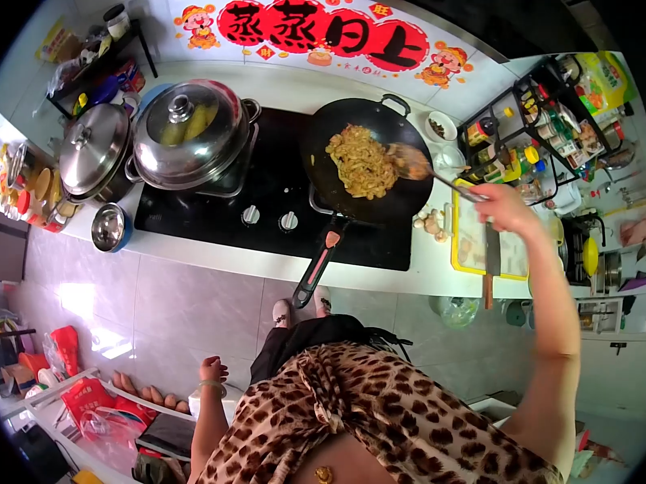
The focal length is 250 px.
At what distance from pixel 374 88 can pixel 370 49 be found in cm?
16.2

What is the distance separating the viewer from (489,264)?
0.672m

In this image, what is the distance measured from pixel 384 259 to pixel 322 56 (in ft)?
1.954

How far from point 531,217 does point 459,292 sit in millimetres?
467

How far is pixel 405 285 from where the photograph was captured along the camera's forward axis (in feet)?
2.046

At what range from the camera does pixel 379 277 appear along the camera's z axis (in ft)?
2.019

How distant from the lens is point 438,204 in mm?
690

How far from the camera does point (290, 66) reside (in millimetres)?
613

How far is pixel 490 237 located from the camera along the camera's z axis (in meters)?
0.670

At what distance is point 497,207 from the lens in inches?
12.51

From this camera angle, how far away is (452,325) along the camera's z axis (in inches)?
28.98

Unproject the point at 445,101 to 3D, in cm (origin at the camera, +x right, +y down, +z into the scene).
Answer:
(39.8, -46.4, 64.8)

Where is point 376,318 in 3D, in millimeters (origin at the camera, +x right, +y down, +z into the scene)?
(332, 481, 1485)

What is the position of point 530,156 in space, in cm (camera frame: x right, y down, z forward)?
(63.3, -26.3, 52.5)

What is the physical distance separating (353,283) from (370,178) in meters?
0.261

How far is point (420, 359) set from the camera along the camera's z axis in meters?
1.558

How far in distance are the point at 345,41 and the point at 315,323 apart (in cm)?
70.4

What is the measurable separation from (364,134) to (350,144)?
4.8 cm
